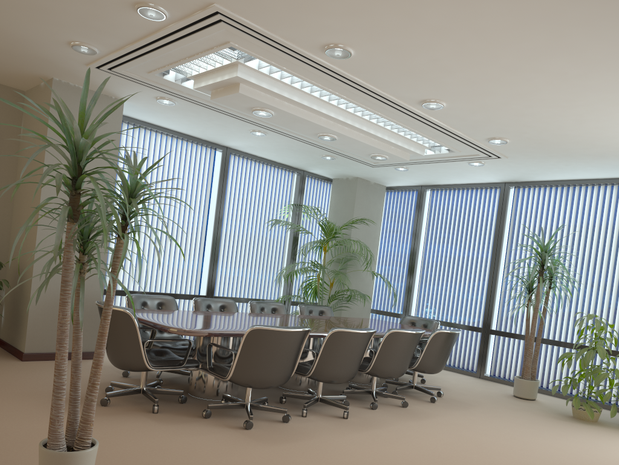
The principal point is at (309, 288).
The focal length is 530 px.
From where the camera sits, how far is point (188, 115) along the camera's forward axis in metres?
6.53

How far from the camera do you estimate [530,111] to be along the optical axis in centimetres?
495

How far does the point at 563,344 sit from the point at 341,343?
13.7ft

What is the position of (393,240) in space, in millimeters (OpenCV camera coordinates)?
(1544, -900, 9760)

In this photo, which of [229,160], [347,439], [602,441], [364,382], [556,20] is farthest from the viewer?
[229,160]

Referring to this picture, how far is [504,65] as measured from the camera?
158 inches

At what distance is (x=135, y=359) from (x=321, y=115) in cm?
306

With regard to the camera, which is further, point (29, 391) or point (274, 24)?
point (29, 391)

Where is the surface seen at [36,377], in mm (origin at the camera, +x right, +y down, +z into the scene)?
(-2630, 848, 5136)

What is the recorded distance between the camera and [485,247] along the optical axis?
846 centimetres

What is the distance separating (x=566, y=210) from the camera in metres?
7.65

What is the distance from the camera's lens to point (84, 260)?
2491mm

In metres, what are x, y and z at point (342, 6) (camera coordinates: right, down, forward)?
(0.21, -1.82, 3.43)

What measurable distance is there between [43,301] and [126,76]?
255cm

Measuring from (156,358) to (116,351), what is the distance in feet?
1.25

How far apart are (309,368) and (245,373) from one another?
844 millimetres

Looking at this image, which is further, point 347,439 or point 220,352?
point 220,352

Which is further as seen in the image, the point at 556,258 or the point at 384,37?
the point at 556,258

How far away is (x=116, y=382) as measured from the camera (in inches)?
191

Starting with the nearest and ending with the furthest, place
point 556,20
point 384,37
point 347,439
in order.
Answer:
1. point 556,20
2. point 384,37
3. point 347,439

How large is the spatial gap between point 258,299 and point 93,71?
14.4 ft

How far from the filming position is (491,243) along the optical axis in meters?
8.38

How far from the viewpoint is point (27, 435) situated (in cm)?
360
